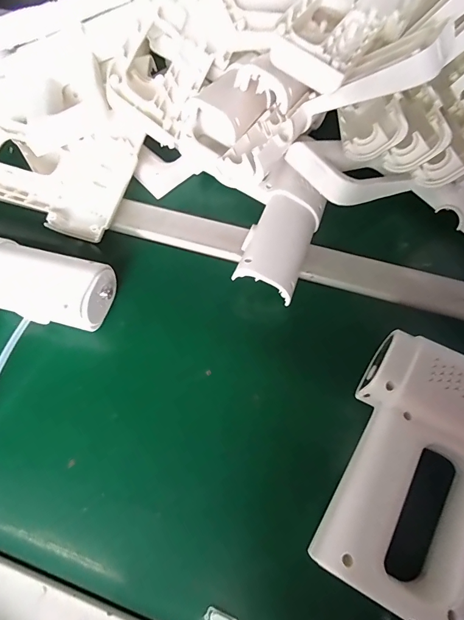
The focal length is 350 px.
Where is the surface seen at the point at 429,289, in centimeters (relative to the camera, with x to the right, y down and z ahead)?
(20.2, -2.1, 35.9)

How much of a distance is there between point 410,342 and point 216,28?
39.9 cm

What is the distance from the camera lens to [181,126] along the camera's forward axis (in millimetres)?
376

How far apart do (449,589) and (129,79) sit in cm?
53.5

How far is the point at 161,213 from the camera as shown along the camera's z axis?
1.332ft

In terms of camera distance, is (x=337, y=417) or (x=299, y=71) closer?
(x=299, y=71)

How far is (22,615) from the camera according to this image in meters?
0.25

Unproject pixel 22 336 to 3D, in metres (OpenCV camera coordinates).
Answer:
(-0.194, 0.024, 0.331)

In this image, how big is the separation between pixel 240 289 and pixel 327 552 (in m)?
0.26

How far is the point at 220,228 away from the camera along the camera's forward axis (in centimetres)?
39.6

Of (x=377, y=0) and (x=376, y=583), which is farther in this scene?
(x=377, y=0)

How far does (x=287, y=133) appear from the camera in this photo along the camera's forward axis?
356mm

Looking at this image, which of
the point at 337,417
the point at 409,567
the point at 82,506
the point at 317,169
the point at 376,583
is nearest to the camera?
the point at 376,583

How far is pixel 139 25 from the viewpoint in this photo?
1.202ft

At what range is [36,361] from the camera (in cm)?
33.4

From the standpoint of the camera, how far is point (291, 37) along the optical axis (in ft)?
1.06

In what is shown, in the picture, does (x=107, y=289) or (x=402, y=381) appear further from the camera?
(x=107, y=289)

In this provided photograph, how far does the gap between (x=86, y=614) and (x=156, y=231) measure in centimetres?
33.5

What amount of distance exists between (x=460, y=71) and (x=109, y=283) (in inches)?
16.82

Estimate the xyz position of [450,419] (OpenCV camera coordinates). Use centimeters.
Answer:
(15.7, 7.8, 25.5)

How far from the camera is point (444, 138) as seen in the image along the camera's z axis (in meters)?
0.33

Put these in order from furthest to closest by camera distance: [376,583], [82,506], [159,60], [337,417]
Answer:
[159,60] → [337,417] → [82,506] → [376,583]

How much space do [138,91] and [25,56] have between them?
0.13 m
